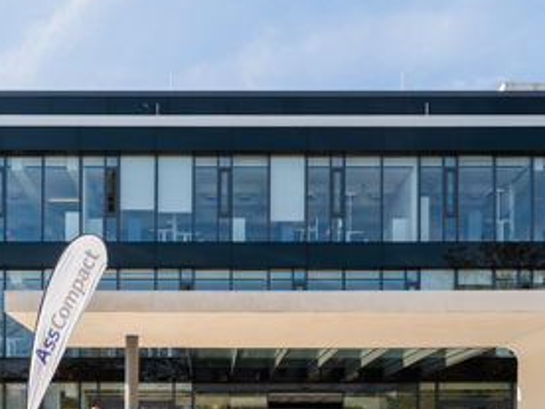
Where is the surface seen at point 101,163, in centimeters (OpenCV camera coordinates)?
(-450, -109, 2583)

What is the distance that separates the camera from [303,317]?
52.4ft

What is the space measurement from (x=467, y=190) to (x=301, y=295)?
38.7 feet

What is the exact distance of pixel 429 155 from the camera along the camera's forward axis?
26144mm

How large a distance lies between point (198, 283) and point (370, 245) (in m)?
4.54

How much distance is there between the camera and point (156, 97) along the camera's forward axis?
1170 inches

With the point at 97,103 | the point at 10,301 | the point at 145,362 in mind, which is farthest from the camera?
the point at 97,103

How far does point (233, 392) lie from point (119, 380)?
297 centimetres

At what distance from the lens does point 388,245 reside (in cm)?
2571

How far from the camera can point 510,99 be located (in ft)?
90.7

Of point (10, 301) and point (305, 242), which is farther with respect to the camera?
point (305, 242)

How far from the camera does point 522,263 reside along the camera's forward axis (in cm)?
2544

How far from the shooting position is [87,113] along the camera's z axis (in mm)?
29242

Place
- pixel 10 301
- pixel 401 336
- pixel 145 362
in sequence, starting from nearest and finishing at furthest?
pixel 10 301 < pixel 401 336 < pixel 145 362

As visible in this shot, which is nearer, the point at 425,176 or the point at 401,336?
the point at 401,336

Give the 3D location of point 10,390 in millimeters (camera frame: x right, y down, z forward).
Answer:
(-6693, 4743, 25117)

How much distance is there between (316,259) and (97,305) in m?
11.0

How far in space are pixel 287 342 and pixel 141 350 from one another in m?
6.61

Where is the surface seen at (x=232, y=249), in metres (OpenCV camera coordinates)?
(-1.05, 1.17, 25.50)

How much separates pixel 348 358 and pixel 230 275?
3.78 meters

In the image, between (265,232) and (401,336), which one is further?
(265,232)

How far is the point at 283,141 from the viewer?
25.9m

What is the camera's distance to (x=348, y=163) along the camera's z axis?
85.9 ft
